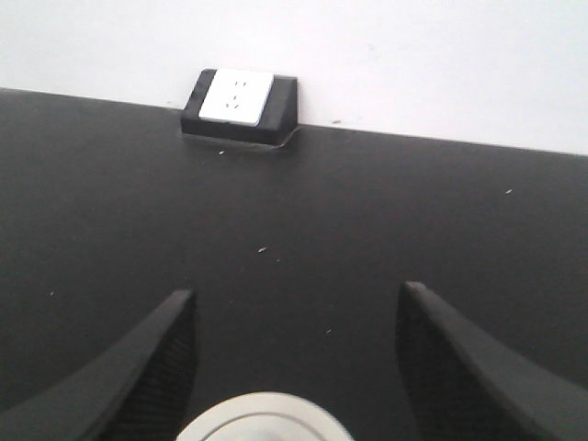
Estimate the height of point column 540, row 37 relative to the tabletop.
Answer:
It's 14 cm up.
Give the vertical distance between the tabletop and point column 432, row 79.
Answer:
It's 8 cm up.
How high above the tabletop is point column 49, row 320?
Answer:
It's 0 cm up.
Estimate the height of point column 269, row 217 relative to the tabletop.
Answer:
It's 0 cm up.
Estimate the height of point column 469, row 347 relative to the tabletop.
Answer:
It's 19 cm up.
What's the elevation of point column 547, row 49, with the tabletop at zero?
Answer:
It's 12 cm up.
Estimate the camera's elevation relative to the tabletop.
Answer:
The camera is at 26 cm.
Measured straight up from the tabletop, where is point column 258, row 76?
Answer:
Its height is 7 cm.
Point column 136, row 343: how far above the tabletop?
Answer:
Its height is 19 cm.
